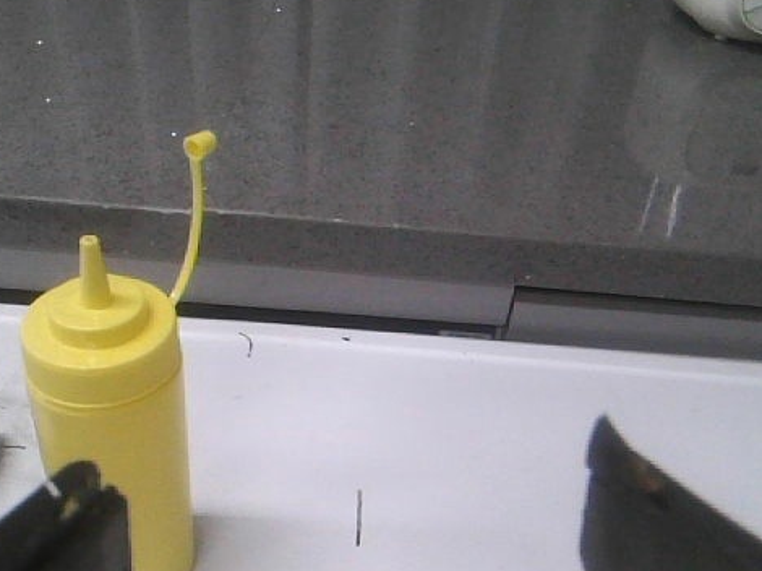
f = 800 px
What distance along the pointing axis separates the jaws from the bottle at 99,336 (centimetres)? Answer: 17.9 cm more.
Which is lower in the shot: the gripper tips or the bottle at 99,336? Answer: In the shot, the gripper tips appear lower than the bottle at 99,336.
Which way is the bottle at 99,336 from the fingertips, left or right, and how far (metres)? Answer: About 0.093 m left.
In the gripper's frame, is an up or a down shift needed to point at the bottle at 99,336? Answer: Go down.
